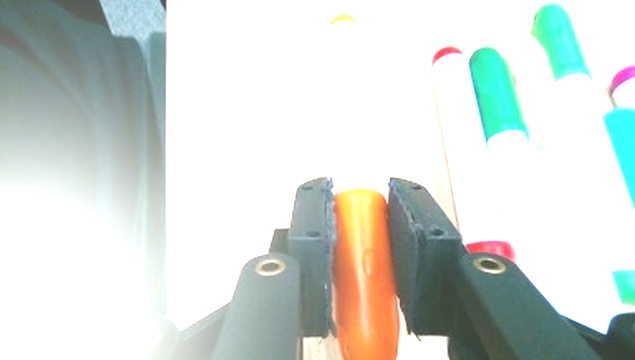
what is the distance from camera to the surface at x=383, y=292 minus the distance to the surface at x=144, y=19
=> -101.0cm
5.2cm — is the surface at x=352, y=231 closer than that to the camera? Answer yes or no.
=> no
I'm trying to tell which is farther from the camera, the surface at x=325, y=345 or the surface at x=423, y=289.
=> the surface at x=325, y=345
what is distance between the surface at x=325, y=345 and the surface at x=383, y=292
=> 2.7cm
